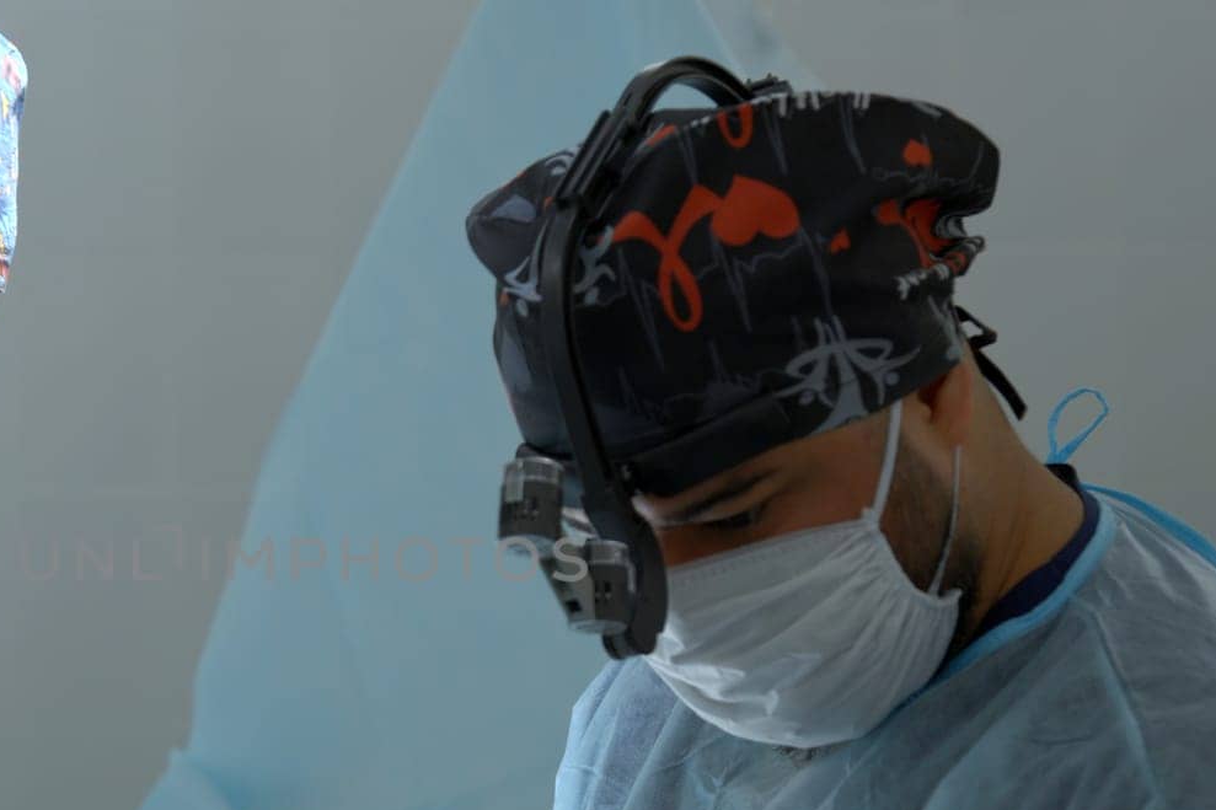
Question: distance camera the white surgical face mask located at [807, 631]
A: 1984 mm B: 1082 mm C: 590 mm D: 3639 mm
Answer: B

